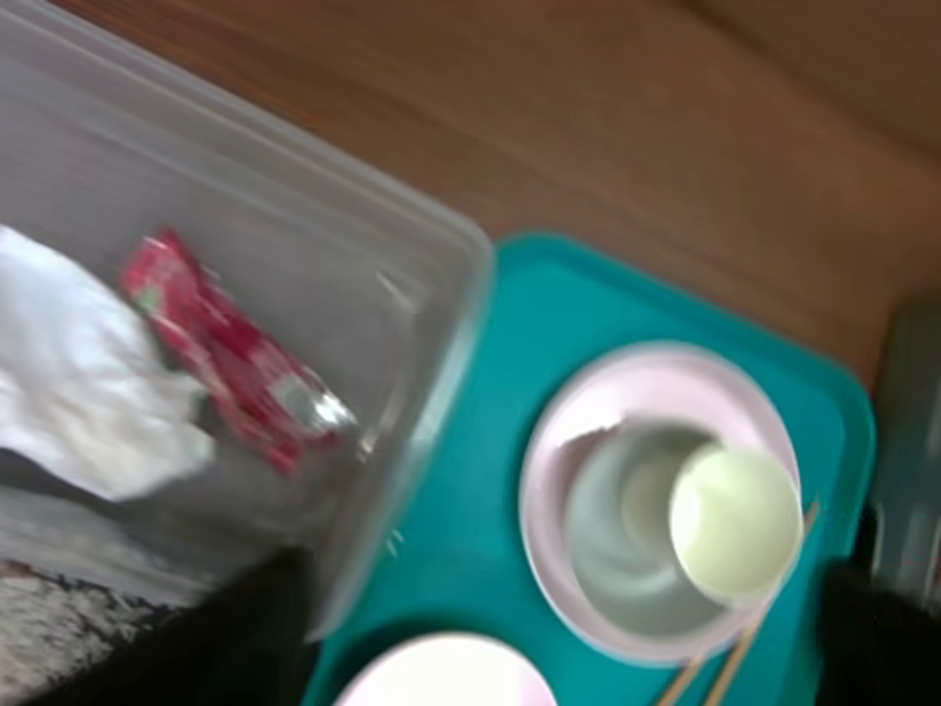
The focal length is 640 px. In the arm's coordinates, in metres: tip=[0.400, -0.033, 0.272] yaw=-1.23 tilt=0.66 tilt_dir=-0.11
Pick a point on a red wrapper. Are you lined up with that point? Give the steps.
Red wrapper: pixel (222, 352)
Going straight down, the gripper lands at: (403, 471)
Gap right in the image ≈ -0.091 m
Gap up in the image ≈ 0.060 m
Image right, in the arm's axes = (cos(yaw), sin(yaw)) = (cos(-1.23), sin(-1.23)) = (0.334, -0.942)
Image up, in the arm's axes = (-sin(yaw), cos(yaw)) = (0.942, 0.334)
Move = gap right × image right + gap up × image up = -0.091 × (0.334, -0.942) + 0.060 × (0.942, 0.334) = (0.026, 0.106) m
Goal = tip + move = (0.400, -0.033) + (0.026, 0.106) = (0.426, 0.073) m
Length of the move = √(0.026² + 0.106²) = 0.109 m
Lined up (within 0.02 m)? 0.109 ≥ 0.02, so no
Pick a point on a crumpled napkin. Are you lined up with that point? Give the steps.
Crumpled napkin: pixel (55, 373)
Going straight down, the gripper lands at: (403, 471)
Gap right in the image ≈ -0.156 m
Gap up in the image ≈ 0.046 m
Image right, in the arm's axes = (cos(yaw), sin(yaw)) = (cos(-1.23), sin(-1.23)) = (0.334, -0.942)
Image up, in the arm's axes = (-sin(yaw), cos(yaw)) = (0.942, 0.334)
Move = gap right × image right + gap up × image up = -0.156 × (0.334, -0.942) + 0.046 × (0.942, 0.334) = (-0.009, 0.162) m
Goal = tip + move = (0.400, -0.033) + (-0.009, 0.162) = (0.391, 0.129) m
Length of the move = √((-0.009)² + 0.162²) = 0.162 m
Lined up (within 0.02 m)? 0.162 ≥ 0.02, so no
